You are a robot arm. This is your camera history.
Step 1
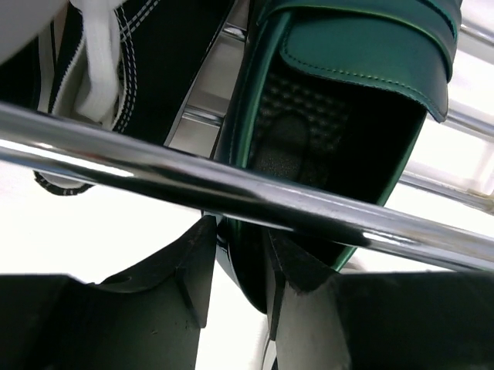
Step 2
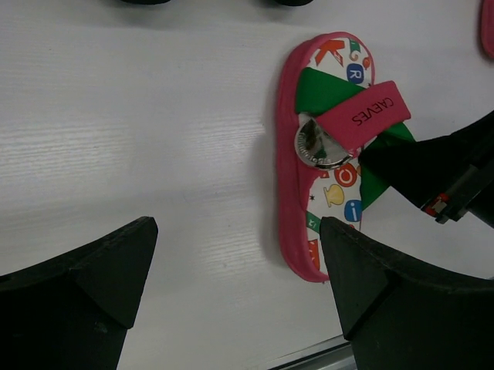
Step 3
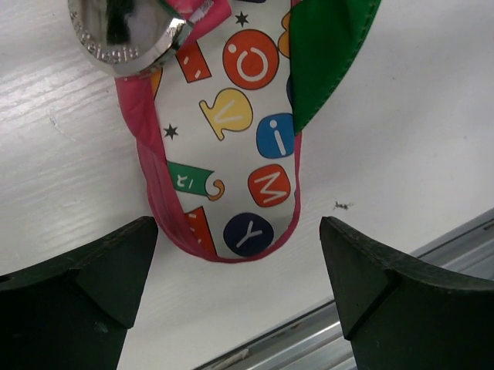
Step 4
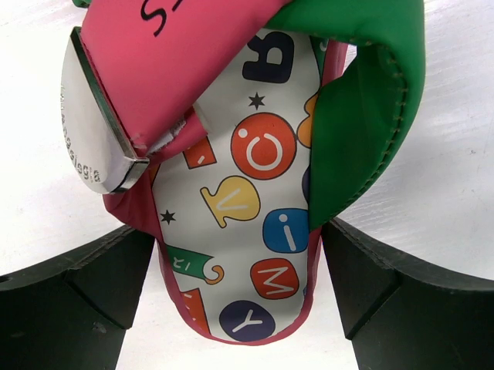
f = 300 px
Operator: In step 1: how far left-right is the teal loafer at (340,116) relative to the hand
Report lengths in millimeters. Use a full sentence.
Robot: Measured left/right from the fingertips, the teal loafer at (340,116) sits 75 mm to the right.
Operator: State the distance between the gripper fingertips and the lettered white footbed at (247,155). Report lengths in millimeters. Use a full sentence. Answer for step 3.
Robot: From the end effector fingertips to the lettered white footbed at (247,155) it is 33 mm.
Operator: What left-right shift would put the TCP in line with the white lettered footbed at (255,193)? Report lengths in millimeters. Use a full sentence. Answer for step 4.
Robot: To line the gripper up with the white lettered footbed at (255,193), it needs to move 8 mm to the right.
